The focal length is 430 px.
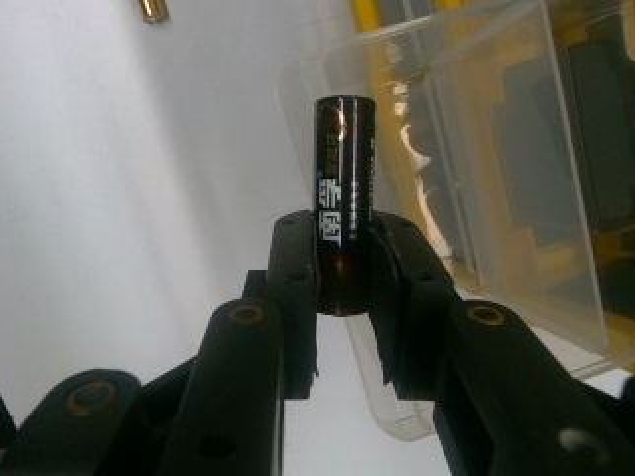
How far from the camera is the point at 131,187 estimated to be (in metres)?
0.290

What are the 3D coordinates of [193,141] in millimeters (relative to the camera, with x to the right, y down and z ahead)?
(-86, -66, 295)

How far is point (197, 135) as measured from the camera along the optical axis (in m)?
0.295

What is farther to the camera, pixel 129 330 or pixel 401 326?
pixel 129 330

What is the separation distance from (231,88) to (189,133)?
0.043m

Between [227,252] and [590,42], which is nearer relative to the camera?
[590,42]

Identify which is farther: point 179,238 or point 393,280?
point 179,238

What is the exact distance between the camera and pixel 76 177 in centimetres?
28.2

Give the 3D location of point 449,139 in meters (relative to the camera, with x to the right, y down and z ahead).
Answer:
(0.066, -0.050, 0.219)

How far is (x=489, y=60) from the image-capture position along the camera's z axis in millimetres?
191

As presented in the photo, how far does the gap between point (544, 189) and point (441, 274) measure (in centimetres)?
15.8

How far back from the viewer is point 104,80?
278mm

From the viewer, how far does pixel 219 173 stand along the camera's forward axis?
30.1cm

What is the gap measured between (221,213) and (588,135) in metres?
0.225

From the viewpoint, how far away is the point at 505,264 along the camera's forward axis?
0.720 ft

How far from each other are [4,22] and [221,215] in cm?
17.8

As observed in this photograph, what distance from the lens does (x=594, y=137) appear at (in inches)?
8.65

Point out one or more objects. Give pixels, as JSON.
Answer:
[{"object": "battery", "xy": [344, 203]}]
